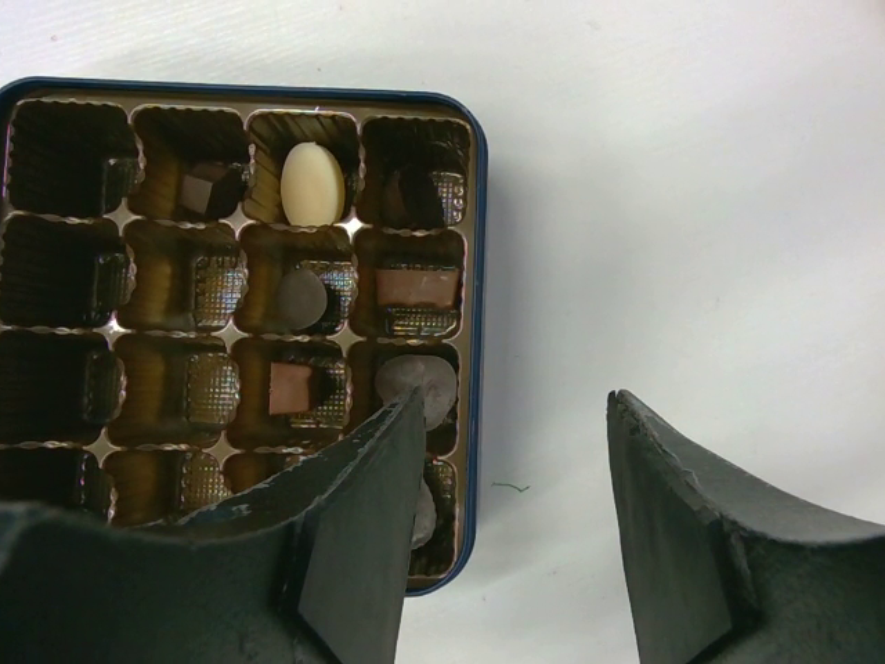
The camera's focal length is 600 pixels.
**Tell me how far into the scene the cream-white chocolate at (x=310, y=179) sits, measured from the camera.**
0.244 meters

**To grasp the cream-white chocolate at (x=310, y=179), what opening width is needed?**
0.025 meters

